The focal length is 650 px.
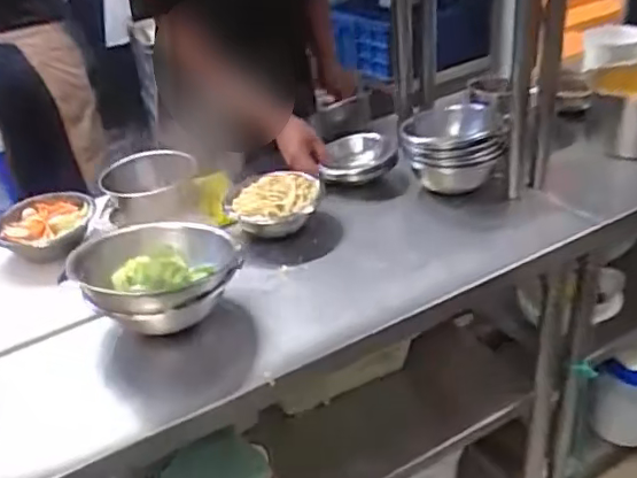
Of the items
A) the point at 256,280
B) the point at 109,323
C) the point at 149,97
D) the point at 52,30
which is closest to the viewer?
the point at 109,323

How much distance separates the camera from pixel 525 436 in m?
1.330

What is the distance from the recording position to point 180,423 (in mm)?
776

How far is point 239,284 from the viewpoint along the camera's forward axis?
3.306 ft

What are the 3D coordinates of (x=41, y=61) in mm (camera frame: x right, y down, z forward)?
(-912, -585, 2098)

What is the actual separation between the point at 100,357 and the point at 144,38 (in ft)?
4.906

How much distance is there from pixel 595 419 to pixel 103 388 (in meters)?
1.091

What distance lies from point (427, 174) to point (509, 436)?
594mm

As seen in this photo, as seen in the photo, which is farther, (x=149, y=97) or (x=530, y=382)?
(x=149, y=97)

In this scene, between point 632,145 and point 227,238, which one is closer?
point 227,238

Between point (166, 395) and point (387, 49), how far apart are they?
5.593ft

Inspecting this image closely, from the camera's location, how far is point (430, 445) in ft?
3.759

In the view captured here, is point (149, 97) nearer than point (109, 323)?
No

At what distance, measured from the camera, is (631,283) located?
4.858ft

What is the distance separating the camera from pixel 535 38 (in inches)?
42.91

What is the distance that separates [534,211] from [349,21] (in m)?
1.478

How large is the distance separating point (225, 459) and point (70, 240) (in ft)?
1.396

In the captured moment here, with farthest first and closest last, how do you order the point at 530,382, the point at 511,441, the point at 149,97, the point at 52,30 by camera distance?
the point at 149,97, the point at 52,30, the point at 511,441, the point at 530,382

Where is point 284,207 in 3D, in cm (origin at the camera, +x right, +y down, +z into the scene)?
(-5.6, -5.1, 104.2)

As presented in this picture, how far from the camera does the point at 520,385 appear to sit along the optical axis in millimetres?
1198

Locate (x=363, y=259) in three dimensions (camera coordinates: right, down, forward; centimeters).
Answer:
(7.1, 3.2, 104.6)

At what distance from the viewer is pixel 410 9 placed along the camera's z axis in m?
1.518

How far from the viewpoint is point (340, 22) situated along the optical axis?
2.422 m
